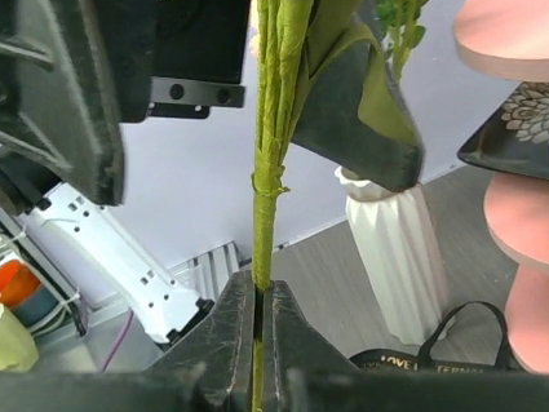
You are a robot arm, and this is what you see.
(1) I need the actual distance from the surface at (36, 51) to the surface at (105, 247), not the on-screen one. Answer in a sentence.
Solution: The surface at (36, 51) and the surface at (105, 247) sit about 42 cm from each other.
(2) Which is closer to where the photo was taken from, the surface at (352, 217) or the surface at (255, 304)? Answer in a sentence.
Solution: Out of the surface at (352, 217) and the surface at (255, 304), closest to the camera is the surface at (255, 304).
(3) Is the separation between the surface at (531, 304) and the camera under 22 cm?
Solution: No.
(4) What depth would a depth sensor at the camera report for the surface at (105, 247)? Answer in a sentence.
Solution: From the viewpoint of this photo, the surface at (105, 247) is 52 cm away.
(5) Judging by depth only, is the surface at (479, 255) nearer to the viewer than the surface at (36, 51)?
Solution: No.
(6) In three-dimensional space, how far apart are the surface at (531, 304) and the surface at (352, 217)? Answer in a sentence.
Solution: The distance from the surface at (531, 304) to the surface at (352, 217) is 22 cm.
(7) Could you estimate how far the surface at (373, 308) is from the camera? Answer in a sentence.
Solution: The estimated depth of the surface at (373, 308) from the camera is 66 cm.
(8) Tell me the distance between the surface at (255, 304) and the surface at (373, 308). Answer in a sentence.
Solution: Taking depth into account, the surface at (255, 304) and the surface at (373, 308) are 57 cm apart.
